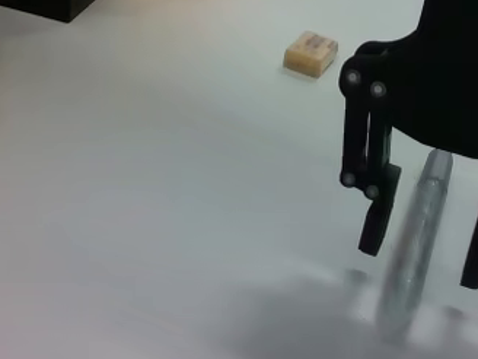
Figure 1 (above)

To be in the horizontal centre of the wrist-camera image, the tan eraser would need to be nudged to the left.
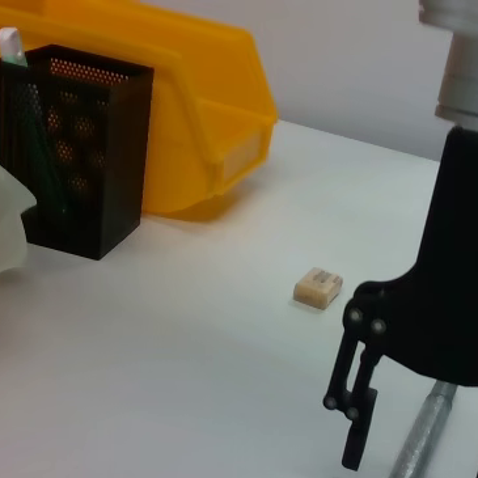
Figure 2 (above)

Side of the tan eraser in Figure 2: right.
